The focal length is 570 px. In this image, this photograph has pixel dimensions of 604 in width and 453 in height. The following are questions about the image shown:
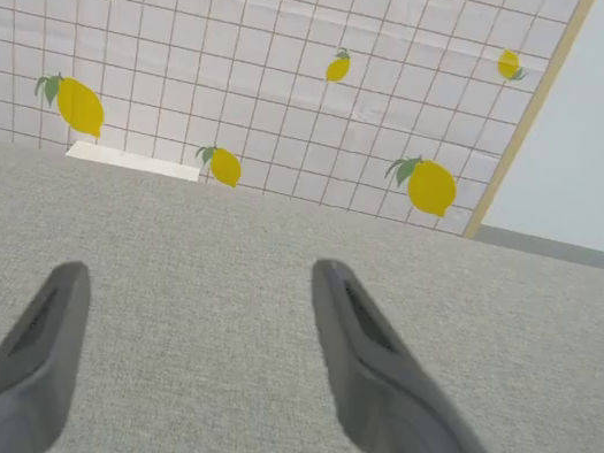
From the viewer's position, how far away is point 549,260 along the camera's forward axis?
45.1 cm

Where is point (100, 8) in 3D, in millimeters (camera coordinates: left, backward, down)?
(272, -746, -300)

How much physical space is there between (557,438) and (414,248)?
151 mm

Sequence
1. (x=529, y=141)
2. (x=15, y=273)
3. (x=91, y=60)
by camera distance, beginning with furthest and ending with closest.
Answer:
1. (x=529, y=141)
2. (x=91, y=60)
3. (x=15, y=273)

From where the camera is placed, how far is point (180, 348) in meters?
0.250

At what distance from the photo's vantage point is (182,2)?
75.0 cm

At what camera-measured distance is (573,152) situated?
1071 mm

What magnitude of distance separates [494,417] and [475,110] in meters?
0.637

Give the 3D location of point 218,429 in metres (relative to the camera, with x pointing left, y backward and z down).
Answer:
(0.033, -0.220, 0.080)

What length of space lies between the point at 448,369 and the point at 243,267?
115mm

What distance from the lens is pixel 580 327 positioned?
1.228 feet

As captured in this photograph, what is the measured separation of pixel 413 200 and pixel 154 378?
2.369ft

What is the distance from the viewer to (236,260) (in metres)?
0.324

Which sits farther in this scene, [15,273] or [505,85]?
[505,85]

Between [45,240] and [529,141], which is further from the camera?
[529,141]

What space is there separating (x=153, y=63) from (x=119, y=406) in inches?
26.15

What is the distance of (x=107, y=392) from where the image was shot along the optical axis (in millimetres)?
215

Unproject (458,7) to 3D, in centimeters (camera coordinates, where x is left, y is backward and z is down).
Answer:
(-19.2, -78.0, -27.7)

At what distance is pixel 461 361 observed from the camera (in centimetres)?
30.6

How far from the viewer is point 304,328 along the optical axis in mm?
290

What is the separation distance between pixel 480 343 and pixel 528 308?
0.065m

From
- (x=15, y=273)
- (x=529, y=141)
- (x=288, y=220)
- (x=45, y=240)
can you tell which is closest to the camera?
(x=15, y=273)
